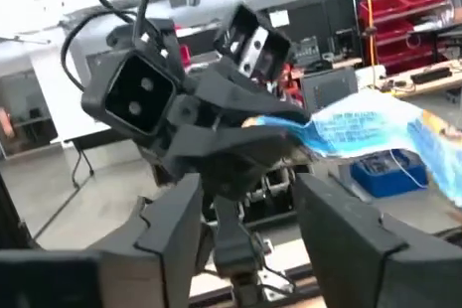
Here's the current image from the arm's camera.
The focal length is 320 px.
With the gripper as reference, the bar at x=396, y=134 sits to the right.
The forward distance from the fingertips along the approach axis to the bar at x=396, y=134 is 32 millimetres.
